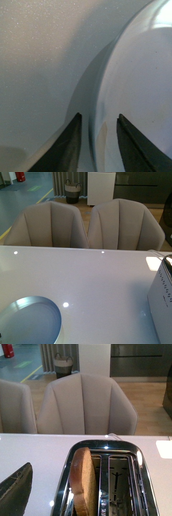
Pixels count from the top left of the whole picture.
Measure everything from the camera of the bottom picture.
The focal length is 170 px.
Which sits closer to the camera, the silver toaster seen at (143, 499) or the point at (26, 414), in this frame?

the silver toaster seen at (143, 499)

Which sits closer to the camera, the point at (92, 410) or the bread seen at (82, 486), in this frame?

the bread seen at (82, 486)

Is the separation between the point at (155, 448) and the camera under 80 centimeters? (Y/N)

Y

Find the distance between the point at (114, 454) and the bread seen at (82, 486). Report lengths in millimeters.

121 millimeters

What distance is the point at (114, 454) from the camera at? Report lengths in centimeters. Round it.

34 centimeters

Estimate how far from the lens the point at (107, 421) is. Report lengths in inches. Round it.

37 inches

